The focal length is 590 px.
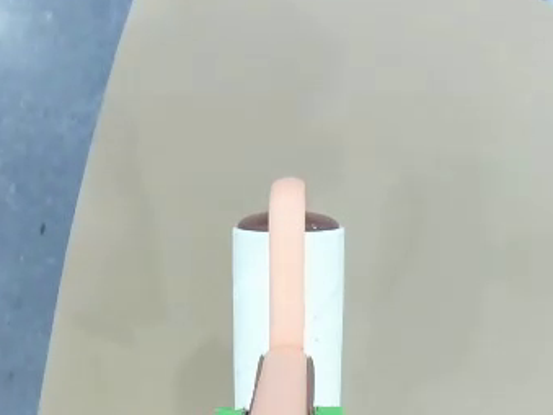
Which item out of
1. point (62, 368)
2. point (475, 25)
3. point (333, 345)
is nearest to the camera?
point (333, 345)

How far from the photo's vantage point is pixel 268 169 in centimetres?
34.9

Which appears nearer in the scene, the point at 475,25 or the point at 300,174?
the point at 300,174

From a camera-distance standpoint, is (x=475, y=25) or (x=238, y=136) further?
(x=475, y=25)

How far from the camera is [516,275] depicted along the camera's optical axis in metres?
0.372

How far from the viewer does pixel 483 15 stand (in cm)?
38.9

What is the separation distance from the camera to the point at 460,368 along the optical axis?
359 millimetres

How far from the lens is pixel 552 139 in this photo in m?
0.389

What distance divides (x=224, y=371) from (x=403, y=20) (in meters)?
0.251

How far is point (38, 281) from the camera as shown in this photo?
1.130 m

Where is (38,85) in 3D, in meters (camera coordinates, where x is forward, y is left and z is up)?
(1.172, 0.498, 0.267)

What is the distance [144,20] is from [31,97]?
936 millimetres

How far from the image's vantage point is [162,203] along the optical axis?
0.337m

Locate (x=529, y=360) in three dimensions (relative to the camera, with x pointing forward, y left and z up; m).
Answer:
(0.368, -0.173, -0.100)

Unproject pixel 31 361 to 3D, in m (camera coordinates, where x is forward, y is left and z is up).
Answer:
(1.110, 0.501, -0.304)

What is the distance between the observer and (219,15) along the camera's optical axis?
0.354m

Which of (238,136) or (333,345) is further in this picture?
(238,136)

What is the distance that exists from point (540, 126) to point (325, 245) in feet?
0.849

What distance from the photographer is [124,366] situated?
0.322m

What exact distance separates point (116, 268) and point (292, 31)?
7.04 inches

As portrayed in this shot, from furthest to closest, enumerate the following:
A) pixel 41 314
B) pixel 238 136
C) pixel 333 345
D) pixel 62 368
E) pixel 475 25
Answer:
pixel 41 314
pixel 475 25
pixel 238 136
pixel 62 368
pixel 333 345

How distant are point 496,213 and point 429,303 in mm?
77

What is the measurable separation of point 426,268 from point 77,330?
214 millimetres
